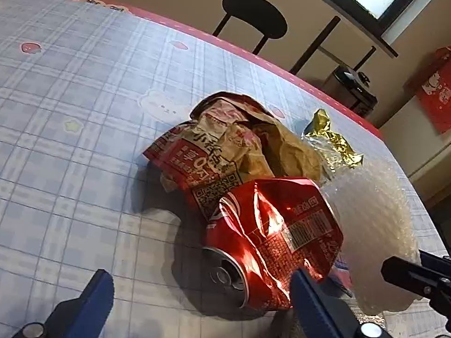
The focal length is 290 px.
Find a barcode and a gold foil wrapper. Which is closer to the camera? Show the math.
Barcode: at (313, 226), depth ≈ 19.7 cm
Gold foil wrapper: at (338, 157), depth ≈ 26.5 cm
Depths: 19.7 < 26.5
Closer to the camera: barcode
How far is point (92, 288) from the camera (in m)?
0.094
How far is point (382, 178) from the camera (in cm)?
18.0
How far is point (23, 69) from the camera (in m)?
0.235
